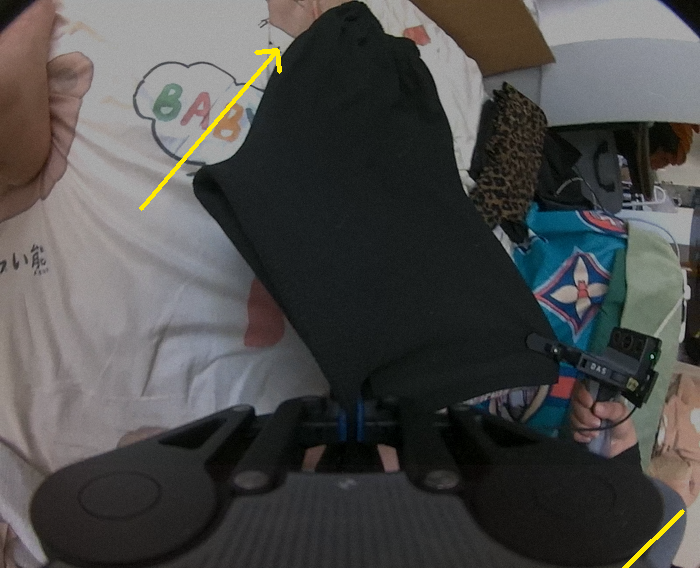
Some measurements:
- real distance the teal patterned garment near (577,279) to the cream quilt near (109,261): 74 cm
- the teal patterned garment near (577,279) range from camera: 53 cm
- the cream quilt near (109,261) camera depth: 23 cm
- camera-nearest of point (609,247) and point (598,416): point (598,416)
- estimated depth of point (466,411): 9 cm
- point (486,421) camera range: 8 cm
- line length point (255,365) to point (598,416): 47 cm
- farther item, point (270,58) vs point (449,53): point (449,53)
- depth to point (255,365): 34 cm
